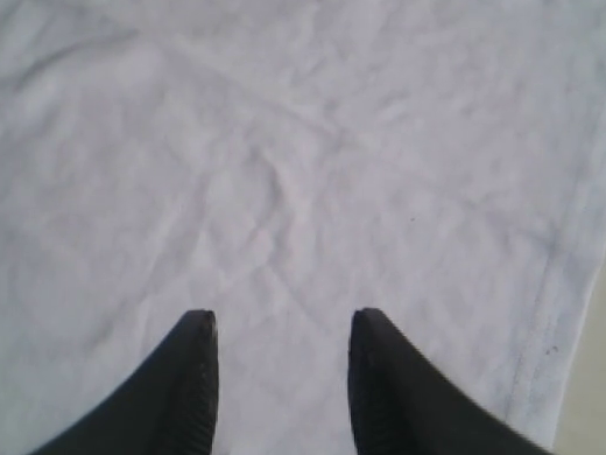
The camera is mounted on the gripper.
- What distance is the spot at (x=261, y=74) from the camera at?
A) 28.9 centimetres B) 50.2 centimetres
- A
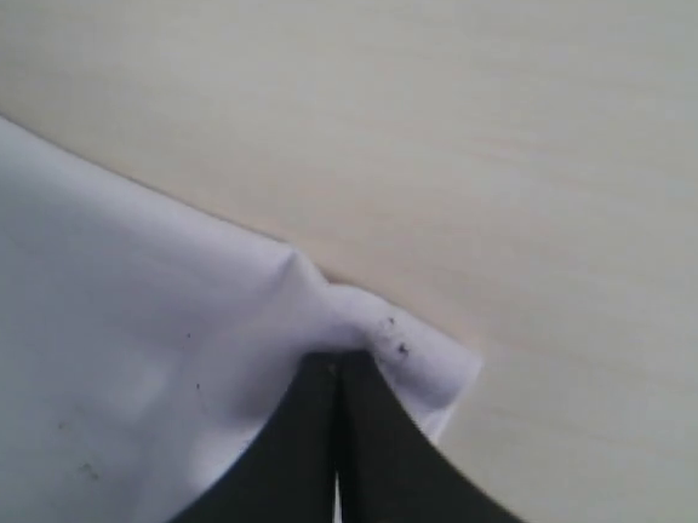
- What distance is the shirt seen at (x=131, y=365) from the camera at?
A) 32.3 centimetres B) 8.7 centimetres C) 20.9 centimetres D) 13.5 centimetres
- D
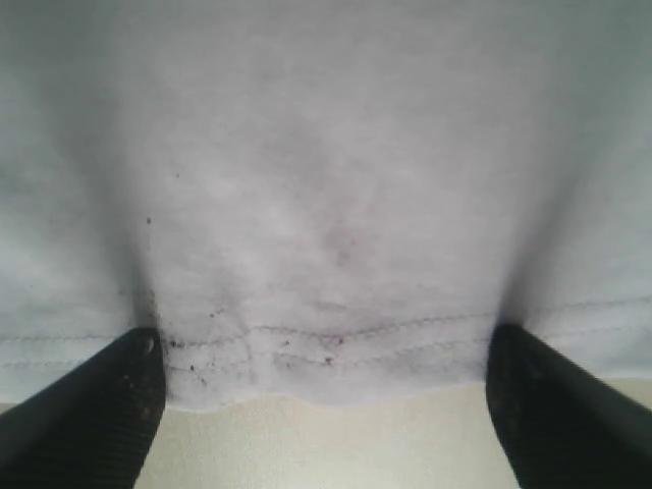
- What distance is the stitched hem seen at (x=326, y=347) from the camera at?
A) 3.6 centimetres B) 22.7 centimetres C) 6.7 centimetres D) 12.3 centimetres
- D
